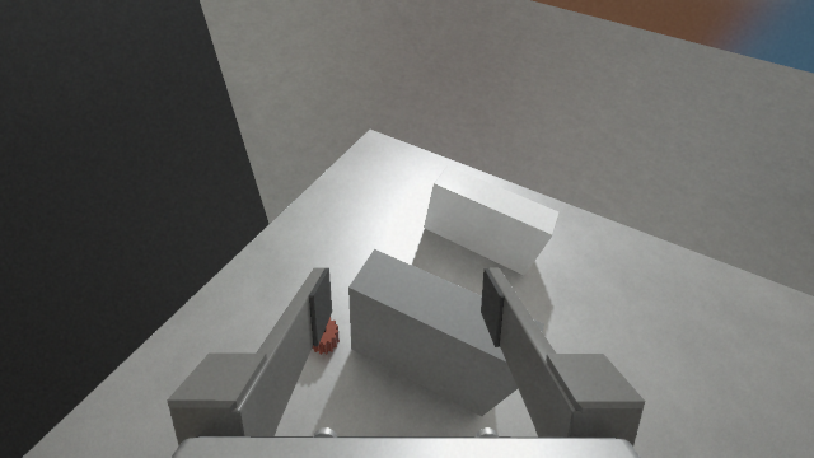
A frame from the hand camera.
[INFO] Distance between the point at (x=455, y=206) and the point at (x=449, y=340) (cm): 16.8
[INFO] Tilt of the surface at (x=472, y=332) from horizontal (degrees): 0
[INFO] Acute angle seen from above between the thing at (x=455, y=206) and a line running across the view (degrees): 28
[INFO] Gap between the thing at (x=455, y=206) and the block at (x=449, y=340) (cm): 11.6
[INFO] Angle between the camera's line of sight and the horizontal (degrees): 49
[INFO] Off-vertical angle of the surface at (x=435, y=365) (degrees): 0
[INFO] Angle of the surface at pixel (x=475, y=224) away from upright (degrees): 0
